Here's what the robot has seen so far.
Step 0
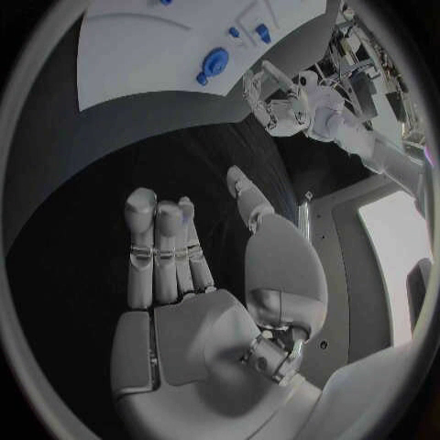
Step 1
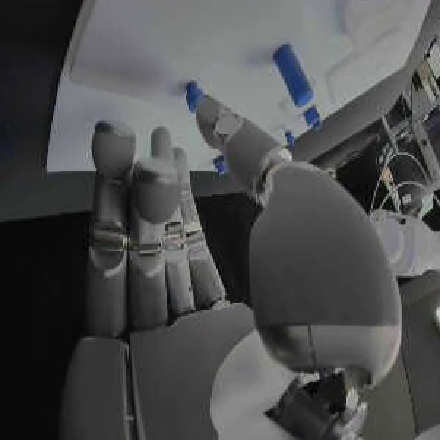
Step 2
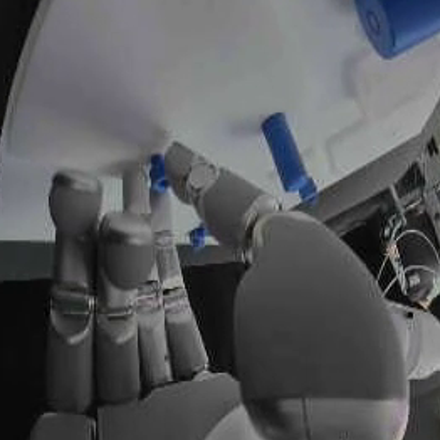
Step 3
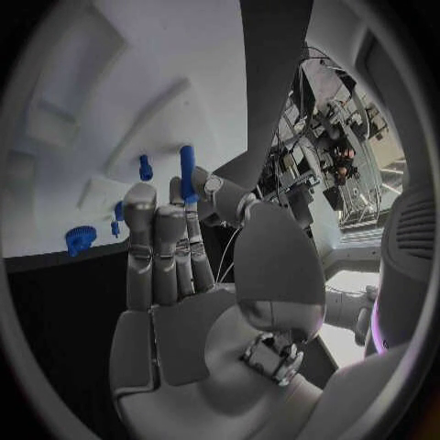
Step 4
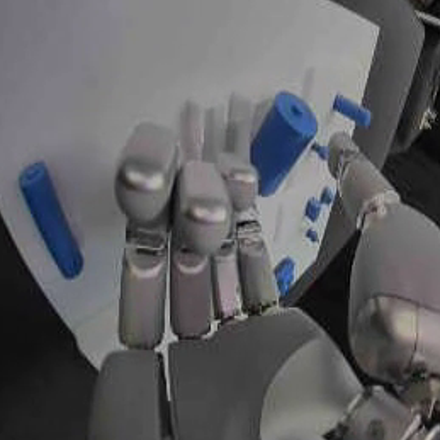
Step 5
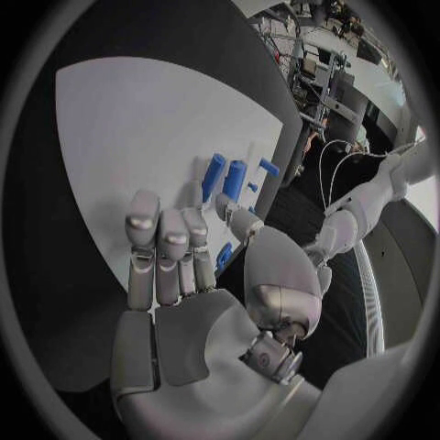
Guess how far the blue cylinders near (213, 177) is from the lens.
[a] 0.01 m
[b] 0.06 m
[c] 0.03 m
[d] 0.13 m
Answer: d
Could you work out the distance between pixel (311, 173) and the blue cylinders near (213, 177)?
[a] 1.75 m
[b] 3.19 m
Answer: b
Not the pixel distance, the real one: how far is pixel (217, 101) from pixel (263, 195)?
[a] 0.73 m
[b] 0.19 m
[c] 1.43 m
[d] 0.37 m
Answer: d
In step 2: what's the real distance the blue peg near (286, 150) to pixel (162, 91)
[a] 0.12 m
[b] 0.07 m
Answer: b
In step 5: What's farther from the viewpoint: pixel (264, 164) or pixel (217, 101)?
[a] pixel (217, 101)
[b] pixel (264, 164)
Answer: b
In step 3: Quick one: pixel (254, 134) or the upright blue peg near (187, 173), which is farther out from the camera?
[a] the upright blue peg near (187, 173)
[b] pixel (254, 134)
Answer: b
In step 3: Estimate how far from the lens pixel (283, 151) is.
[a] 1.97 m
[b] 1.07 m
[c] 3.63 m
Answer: b
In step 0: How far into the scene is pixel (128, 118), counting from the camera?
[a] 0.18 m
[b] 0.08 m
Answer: a
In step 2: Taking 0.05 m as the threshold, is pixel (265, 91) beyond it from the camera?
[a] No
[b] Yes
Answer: b
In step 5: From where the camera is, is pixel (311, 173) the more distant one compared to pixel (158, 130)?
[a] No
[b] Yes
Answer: b
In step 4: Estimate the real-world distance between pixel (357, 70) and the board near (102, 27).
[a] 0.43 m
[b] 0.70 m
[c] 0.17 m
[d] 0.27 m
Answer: d
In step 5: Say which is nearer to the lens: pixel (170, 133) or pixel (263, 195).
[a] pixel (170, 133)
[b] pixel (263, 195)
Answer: a
